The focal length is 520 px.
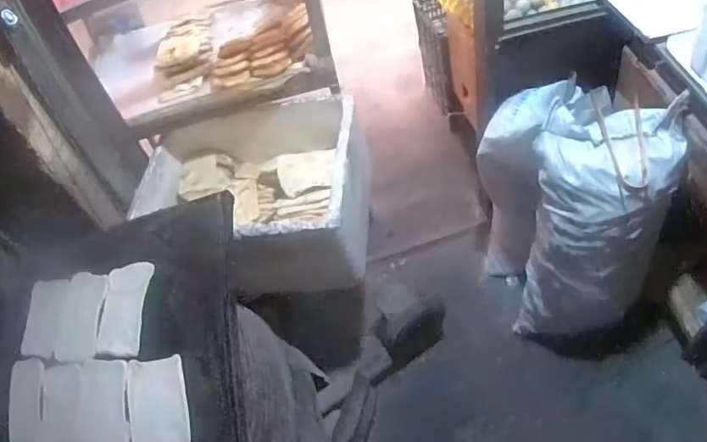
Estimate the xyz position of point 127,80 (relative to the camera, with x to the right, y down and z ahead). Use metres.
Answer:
(-0.633, -0.364, 1.300)

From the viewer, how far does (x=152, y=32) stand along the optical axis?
1406 millimetres

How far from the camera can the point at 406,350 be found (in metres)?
1.390

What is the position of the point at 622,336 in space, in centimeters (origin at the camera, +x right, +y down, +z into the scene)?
(75.0, 34.5, 131.6)

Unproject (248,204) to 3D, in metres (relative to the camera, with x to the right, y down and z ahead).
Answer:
(-0.273, -0.039, 1.330)

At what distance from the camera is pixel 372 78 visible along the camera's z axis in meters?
2.093

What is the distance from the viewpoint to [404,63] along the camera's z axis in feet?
7.101

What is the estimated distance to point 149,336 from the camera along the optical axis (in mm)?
826

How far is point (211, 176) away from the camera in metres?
1.370

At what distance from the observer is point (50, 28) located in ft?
3.061

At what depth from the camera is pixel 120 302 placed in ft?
2.871

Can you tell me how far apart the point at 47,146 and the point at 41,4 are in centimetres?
29.9

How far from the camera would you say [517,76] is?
47.11 inches
